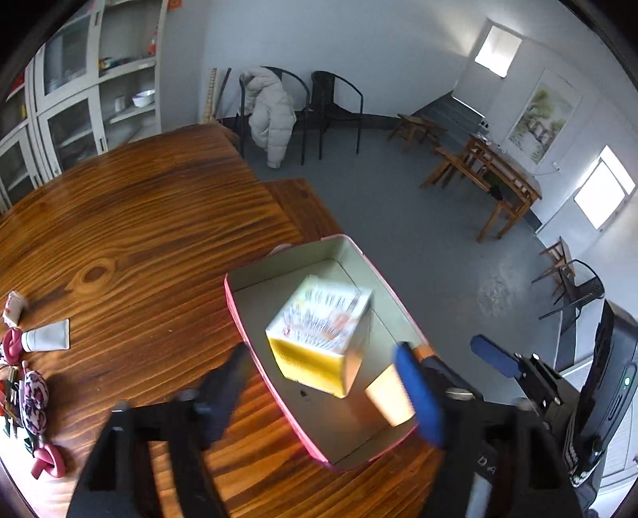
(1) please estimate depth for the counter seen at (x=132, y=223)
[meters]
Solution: Roughly 0.316 m.
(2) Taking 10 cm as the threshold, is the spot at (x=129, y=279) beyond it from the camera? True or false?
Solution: True.
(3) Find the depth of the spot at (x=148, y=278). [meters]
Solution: Roughly 0.279 m.
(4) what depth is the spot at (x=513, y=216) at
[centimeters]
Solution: Roughly 175.2 cm.
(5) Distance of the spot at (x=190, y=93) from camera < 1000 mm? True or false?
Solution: False.
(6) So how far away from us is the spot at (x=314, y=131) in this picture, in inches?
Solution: Roughly 90.4 in.
